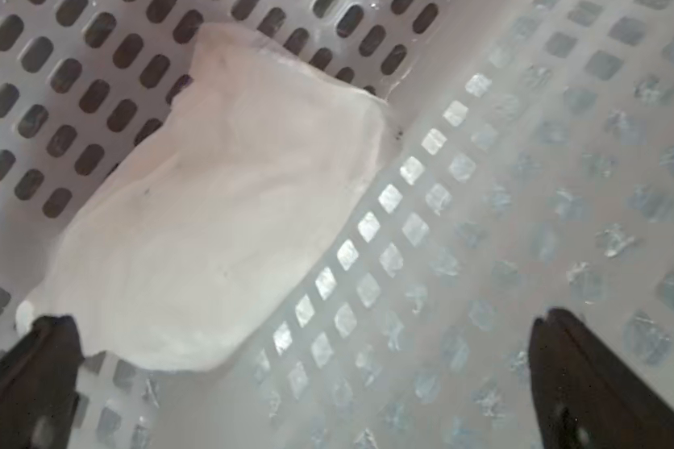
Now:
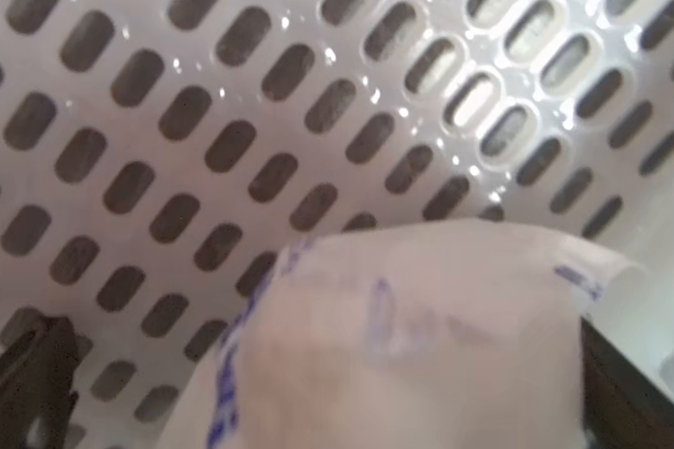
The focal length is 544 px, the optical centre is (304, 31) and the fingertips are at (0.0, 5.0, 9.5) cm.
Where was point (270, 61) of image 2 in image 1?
out of view
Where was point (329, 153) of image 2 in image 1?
[221, 11]
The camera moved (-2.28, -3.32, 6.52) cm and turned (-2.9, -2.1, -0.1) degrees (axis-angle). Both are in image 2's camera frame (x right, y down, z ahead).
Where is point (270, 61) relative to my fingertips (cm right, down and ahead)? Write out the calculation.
Match in image 1: out of view, so can't triangulate
Estimated depth ≈ 8.9 cm
Right of the camera = (x - centre x) · depth / focal length = (270 - 304) · 8.9 / 544 = -0.6 cm
Down from the camera = (y - centre y) · depth / focal length = (61 - 31) · 8.9 / 544 = 0.5 cm
Offset = (right, down, depth) - fingertips = (-0.6, 0.5, 8.9) - (0.0, 5.0, 9.5) = (-0.6, -4.5, -0.6) cm
Is that point where the fingertips would close? no
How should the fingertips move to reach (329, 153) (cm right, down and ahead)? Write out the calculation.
Match in image 1: (221, 11)
Lens distortion: small
With the camera's turn undone = (221, 11) rotated by (2.9, 2.1, 0.1) degrees = (241, -17)
Shift in y = -17 - 153 = -170 px
Pixels from centre = -17 - 31 = -48 px
Depth = (focal length · move down - pixels from centre · move ahead) / shift = (544 · (-3.32) - (-48) · 6.52) / (-170) = (-1806.08 - (-312.96)) / (-170) = -1493.12 / (-170) = 8.8 cm
Right of the camera = (x - centre x) · depth / focal length = (329 - 304) · 8.8 / 544 = 0.4 cm
Down from the camera = (y - centre y) · depth / focal length = (153 - 31) · 8.8 / 544 = 2.0 cm
Offset = (right, down, depth) - fingertips = (0.4, 2.0, 8.8) - (0.0, 5.0, 9.5) = (0.4, -3.0, -0.7) cm
Is that point where the fingertips would close? no
